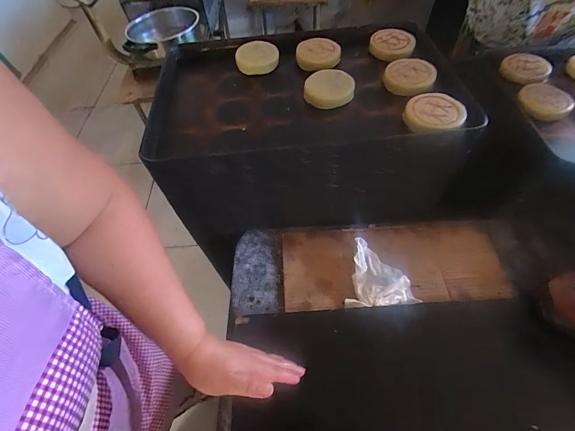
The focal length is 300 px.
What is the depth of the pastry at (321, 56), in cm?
68.3
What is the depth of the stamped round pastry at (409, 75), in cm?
61.2
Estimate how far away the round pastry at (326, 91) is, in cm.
61.2
